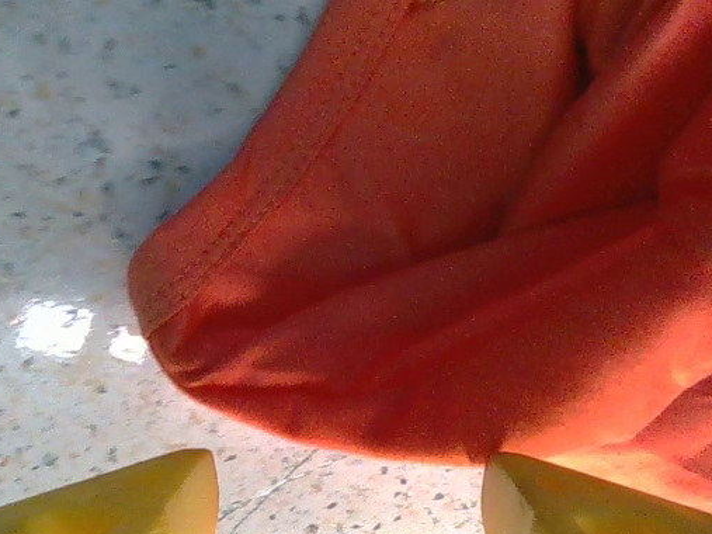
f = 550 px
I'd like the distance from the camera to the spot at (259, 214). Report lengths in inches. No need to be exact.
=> 4 in
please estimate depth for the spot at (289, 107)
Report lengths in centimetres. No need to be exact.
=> 10 cm
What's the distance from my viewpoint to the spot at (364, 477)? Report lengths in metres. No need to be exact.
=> 0.14 m
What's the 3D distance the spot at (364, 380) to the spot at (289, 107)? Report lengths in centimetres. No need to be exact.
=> 5 cm
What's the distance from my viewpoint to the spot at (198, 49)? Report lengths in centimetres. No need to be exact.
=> 10 cm
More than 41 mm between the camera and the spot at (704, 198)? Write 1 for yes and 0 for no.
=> 1
